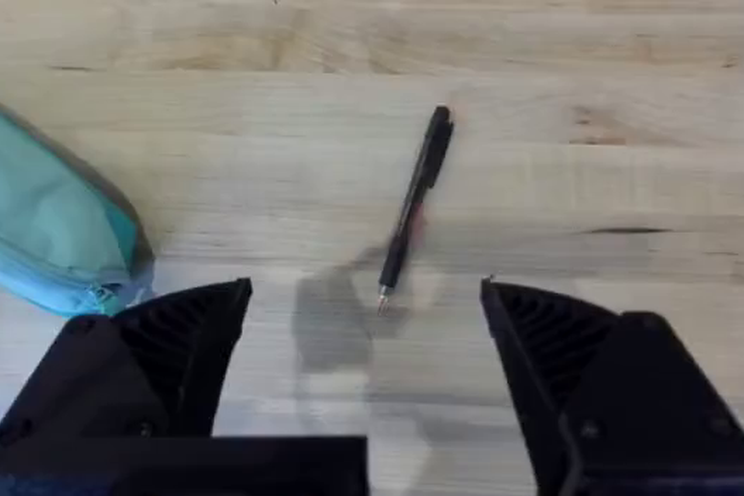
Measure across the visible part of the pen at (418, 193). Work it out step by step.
Real size ≈ 14.3 cm
Endpoints: (382, 308), (446, 108)
Apparent size = √((446 − 382)² + (308 − 108)²) = 210 px
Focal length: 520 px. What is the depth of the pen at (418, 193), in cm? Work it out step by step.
Depth = focal length × real size ÷ apparent size = 520 × 14.3 ÷ 210 = 35.4 cm
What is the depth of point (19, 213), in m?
0.293
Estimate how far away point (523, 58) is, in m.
0.360
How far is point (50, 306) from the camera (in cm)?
31.9
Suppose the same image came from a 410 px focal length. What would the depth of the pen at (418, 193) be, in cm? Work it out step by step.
Depth = focal length × real size ÷ apparent size = 410 × 14.3 ÷ 210 = 27.9 cm
